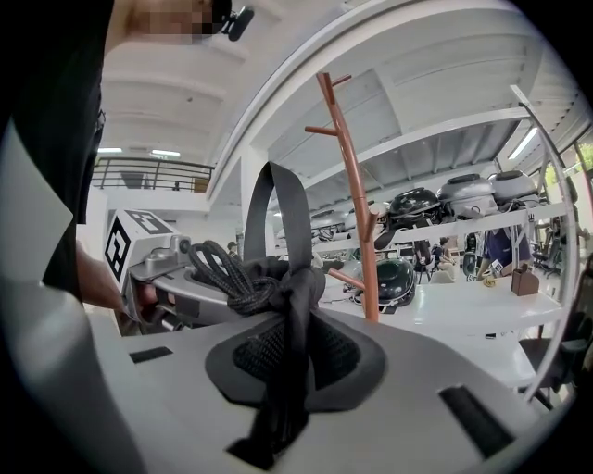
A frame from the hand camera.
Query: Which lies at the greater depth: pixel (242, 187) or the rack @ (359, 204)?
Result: Pixel (242, 187).
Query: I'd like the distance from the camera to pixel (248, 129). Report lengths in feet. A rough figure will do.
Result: Roughly 5 ft.
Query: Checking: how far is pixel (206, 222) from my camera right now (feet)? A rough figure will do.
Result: Roughly 13 ft.
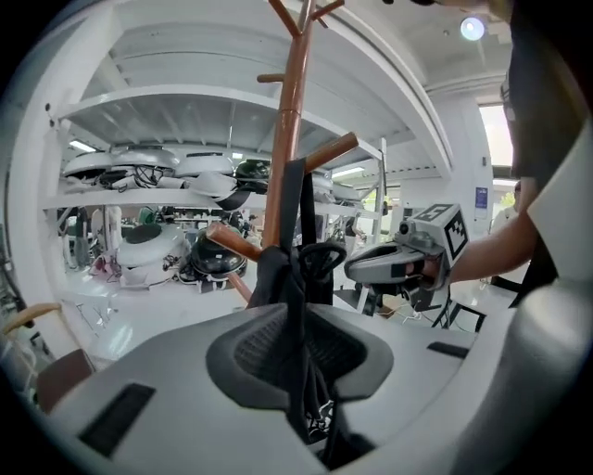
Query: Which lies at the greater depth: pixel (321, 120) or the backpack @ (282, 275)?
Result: Pixel (321, 120).
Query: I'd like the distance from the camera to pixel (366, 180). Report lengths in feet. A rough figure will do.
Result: Roughly 11 ft.
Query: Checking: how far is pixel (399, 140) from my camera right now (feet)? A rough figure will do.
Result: Roughly 6 ft.
